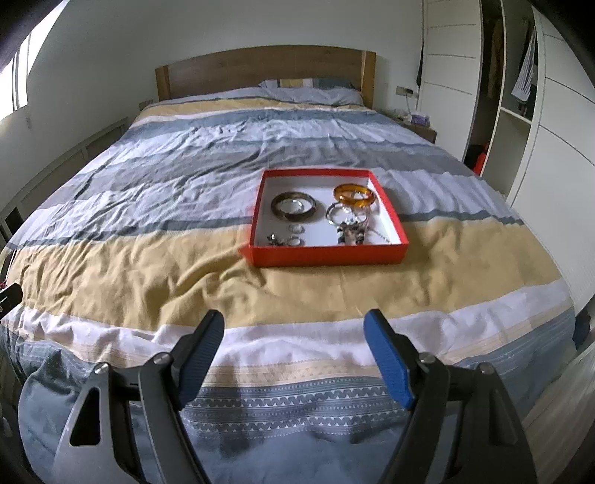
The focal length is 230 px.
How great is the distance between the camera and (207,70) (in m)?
1.32

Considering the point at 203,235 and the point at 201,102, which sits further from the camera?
the point at 201,102

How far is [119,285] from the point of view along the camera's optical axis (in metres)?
0.24

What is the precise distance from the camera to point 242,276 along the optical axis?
10.91 inches

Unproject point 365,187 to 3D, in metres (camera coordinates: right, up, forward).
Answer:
(0.133, 0.119, 0.402)

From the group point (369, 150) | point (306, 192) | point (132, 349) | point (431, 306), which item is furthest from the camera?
point (369, 150)

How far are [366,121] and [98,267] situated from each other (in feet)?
3.77

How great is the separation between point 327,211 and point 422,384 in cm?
33.2

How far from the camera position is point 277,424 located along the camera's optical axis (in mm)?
152

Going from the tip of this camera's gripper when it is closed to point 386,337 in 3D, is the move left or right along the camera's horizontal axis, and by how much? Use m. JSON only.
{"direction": "right", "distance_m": 0.038}

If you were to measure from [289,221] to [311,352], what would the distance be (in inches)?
8.47

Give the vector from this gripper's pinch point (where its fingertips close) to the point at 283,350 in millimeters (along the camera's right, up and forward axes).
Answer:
(-12, -56, 69)

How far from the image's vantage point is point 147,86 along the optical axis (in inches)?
52.82

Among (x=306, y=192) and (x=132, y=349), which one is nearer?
(x=132, y=349)

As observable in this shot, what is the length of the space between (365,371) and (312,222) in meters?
0.24

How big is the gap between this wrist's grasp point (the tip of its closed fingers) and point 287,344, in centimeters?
9.1

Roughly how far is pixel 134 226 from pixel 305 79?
1.71 metres

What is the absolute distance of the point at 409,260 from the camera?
293 mm

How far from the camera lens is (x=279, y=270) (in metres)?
0.29

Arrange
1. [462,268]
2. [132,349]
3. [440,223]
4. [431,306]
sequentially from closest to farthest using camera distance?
[132,349], [431,306], [462,268], [440,223]

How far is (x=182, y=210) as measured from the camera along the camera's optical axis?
14.79 inches

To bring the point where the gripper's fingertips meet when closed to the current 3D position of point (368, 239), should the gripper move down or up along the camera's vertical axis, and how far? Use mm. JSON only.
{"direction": "up", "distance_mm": 52}

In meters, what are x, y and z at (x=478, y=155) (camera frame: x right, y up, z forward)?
(1.361, 0.700, 1.164)

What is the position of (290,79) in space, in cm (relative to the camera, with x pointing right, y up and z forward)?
(-2.8, 134.5, 142.5)

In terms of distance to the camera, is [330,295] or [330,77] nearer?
[330,295]

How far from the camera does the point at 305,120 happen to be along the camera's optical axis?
0.91 metres
